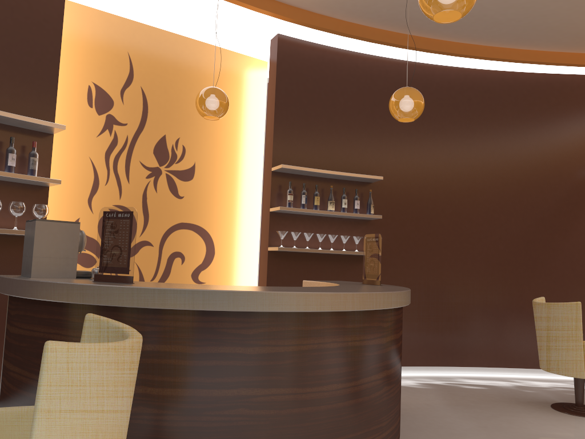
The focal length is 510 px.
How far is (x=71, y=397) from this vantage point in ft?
4.36

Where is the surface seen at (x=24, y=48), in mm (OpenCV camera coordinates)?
(-2177, -1384, 4113)

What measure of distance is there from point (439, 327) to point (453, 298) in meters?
0.38

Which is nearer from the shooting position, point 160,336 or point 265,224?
point 160,336

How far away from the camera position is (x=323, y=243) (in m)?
5.74

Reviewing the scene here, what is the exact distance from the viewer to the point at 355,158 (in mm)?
5959

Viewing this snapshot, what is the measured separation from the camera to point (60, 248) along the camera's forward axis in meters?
3.01

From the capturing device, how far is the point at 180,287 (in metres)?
2.51

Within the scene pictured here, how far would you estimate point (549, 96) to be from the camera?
21.1 ft

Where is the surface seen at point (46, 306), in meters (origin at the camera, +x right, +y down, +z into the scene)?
(-1.30, 0.46, 2.67)

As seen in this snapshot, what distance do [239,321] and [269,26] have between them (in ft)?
13.5

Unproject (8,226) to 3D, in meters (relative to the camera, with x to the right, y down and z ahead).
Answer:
(-2.23, 0.05, 3.99)

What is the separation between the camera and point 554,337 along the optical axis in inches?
181

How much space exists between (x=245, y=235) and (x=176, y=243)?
889 mm

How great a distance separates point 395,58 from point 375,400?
4.68m

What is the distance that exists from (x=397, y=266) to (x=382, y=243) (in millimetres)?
338

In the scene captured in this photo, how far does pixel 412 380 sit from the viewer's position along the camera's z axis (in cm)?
568

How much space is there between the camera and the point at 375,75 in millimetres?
6120

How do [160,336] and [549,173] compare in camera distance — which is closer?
[160,336]

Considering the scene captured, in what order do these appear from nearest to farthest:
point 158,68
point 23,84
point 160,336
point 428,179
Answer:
point 160,336 < point 23,84 < point 158,68 < point 428,179

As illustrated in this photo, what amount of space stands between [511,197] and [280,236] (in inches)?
119

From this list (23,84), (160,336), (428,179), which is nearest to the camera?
(160,336)

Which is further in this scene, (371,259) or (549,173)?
(549,173)
